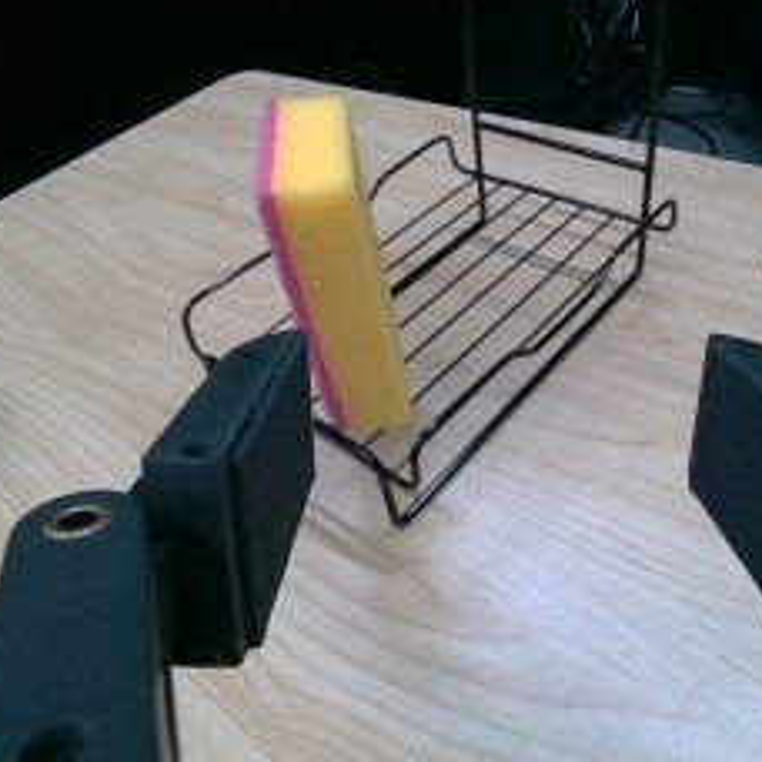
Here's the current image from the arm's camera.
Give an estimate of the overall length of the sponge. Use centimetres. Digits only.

12.2

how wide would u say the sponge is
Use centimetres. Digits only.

3.3

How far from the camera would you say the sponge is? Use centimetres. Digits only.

21.4

